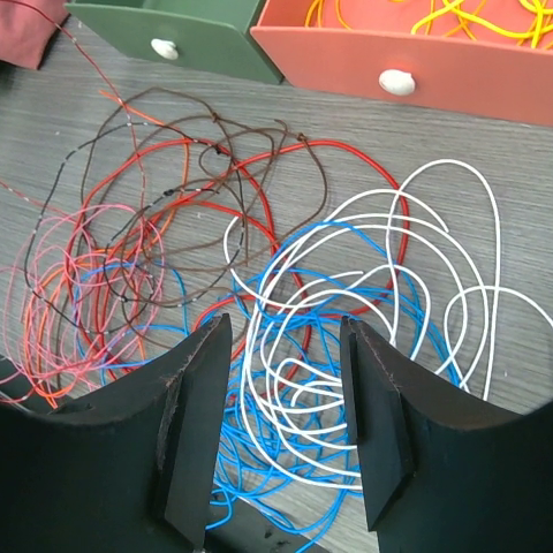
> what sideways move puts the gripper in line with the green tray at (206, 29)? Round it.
left 2 inches
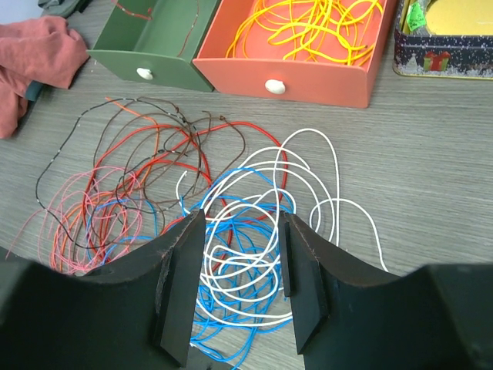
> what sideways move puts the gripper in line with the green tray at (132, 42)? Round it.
left 7 inches
